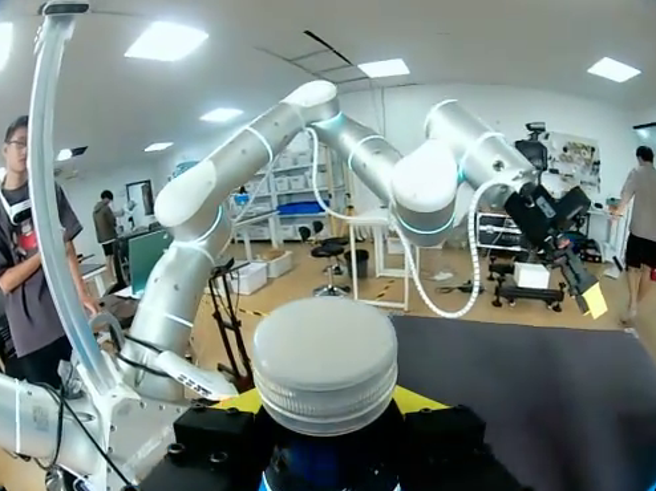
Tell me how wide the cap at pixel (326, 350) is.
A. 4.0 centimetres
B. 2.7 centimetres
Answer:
A.
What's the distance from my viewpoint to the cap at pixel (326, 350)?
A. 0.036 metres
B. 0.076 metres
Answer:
B.
